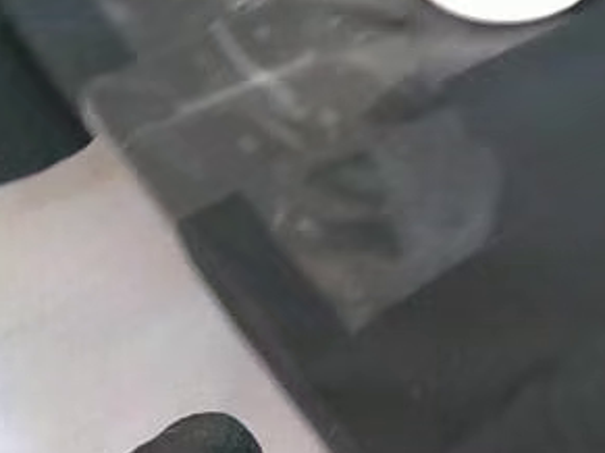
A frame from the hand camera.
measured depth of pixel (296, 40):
28.7 centimetres
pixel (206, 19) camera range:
29.9 centimetres
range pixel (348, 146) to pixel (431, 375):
8.0 centimetres
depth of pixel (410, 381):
20.4 centimetres
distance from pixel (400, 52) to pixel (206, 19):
6.8 centimetres
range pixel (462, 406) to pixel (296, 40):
14.2 centimetres
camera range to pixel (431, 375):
20.4 centimetres
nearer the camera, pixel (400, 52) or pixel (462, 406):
Pixel (462, 406)
